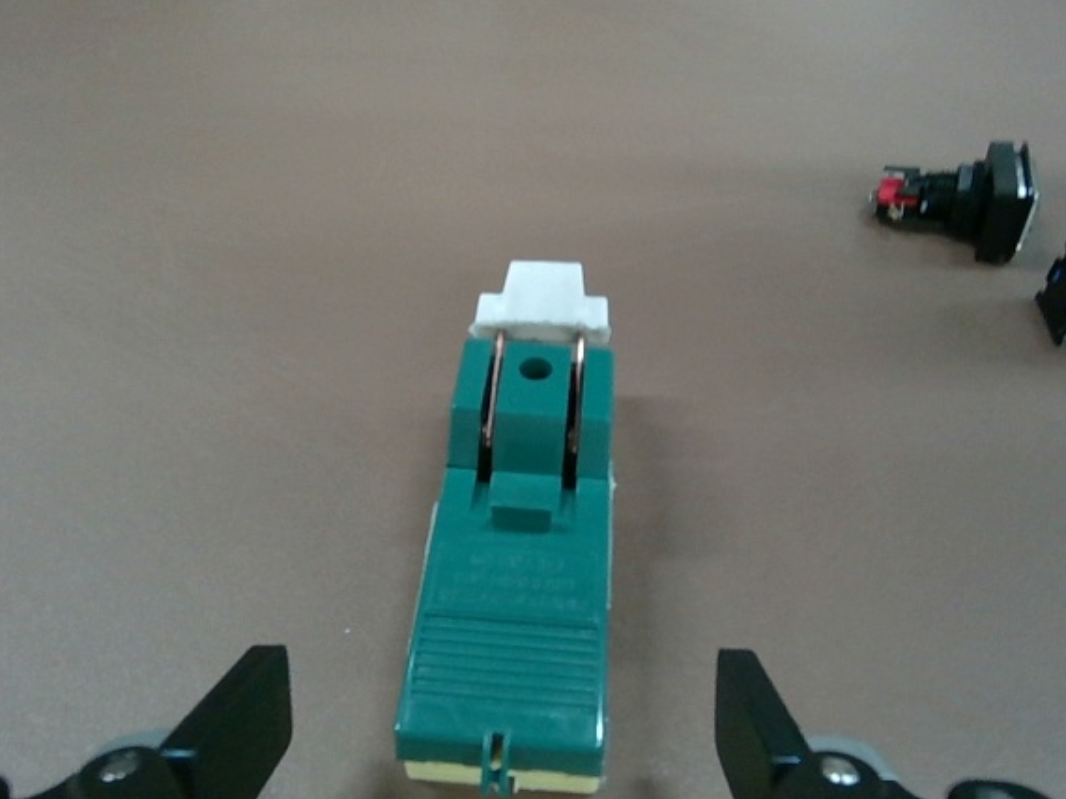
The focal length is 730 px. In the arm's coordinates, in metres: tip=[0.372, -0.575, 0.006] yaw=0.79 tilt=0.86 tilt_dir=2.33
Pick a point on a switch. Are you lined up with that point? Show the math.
Switch: at (515, 597)
Where the gripper would land if lowered vertically: (502, 690)
Error right in the image: about 0.003 m
Error up in the image: about 0.016 m
Image right, in the arm's axes = (cos(yaw), sin(yaw)) = (cos(0.79), sin(0.79)) = (0.704, 0.710)
Image up, in the arm's axes = (-sin(yaw), cos(yaw)) = (-0.710, 0.704)
Move = error right * image right + error up * image up = 0.003 * (0.704, 0.710) + 0.016 * (-0.710, 0.704) = (-0.009, 0.013) m
New position = tip + move = (0.372, -0.575) + (-0.009, 0.013) = (0.363, -0.562) m
Length of the move = sqrt((-0.009)^2 + 0.013^2) = 0.016 m
Lined up (within 0.02 m)? 0.016 < 0.02, so yes
